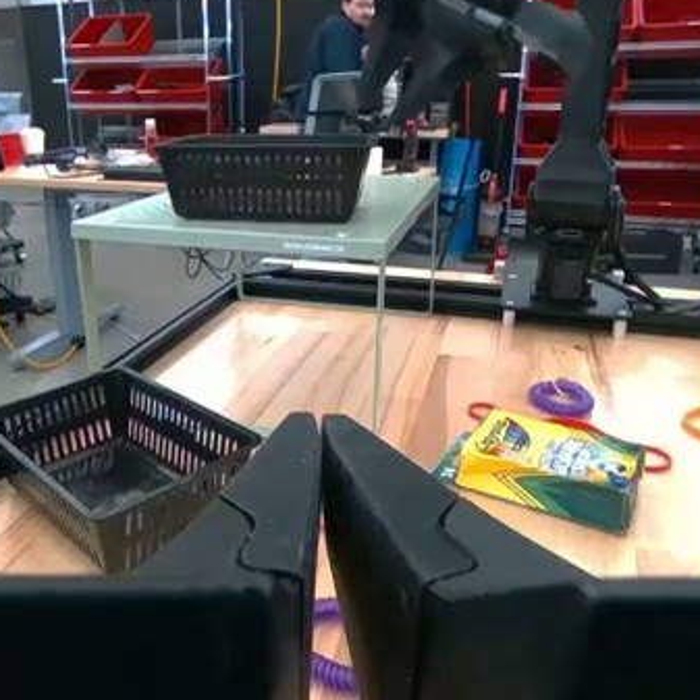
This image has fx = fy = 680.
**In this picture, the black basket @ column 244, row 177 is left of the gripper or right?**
left

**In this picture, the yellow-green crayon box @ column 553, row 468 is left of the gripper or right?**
right

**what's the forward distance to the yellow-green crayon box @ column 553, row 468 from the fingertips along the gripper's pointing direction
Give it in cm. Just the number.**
25.7

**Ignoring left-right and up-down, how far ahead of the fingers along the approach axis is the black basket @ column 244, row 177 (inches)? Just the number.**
14.7

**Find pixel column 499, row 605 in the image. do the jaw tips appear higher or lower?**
higher

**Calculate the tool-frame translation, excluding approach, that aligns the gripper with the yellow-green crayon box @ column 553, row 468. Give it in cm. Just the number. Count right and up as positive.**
16.6, -16.0

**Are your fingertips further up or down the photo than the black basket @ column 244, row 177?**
down

